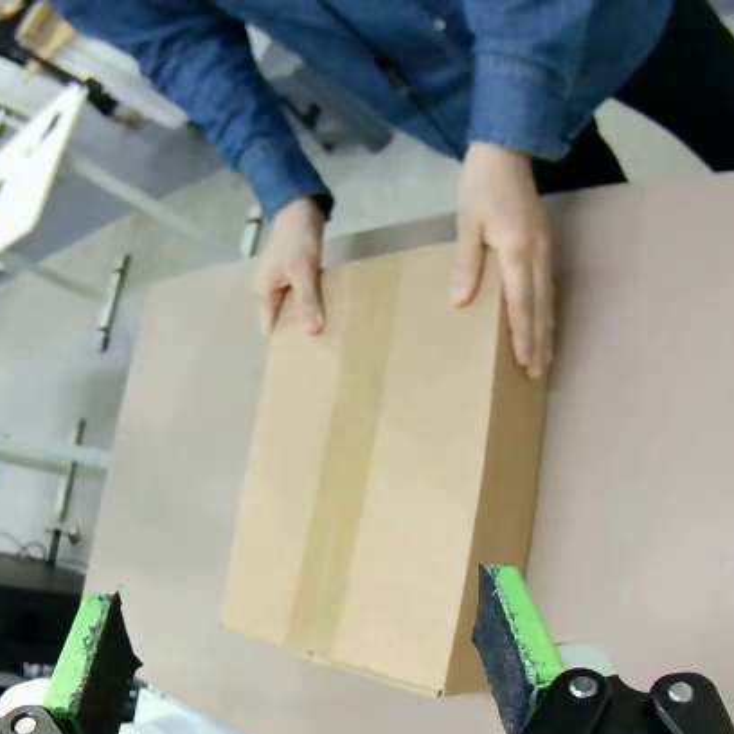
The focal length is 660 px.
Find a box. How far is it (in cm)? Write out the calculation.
Pixel: (391, 477)
Opposite edges: (358, 672), (435, 247)
Size in pixels = √((435 − 358)² + (672 − 247)²) = 432 px
Actual size ≈ 34.7 cm
Depth = focal length × actual size ÷ size in pixels = 660 × 34.7 ÷ 432 = 53.0 cm
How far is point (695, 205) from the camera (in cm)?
45.2
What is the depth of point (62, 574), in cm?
212.5
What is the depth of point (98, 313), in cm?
298.4
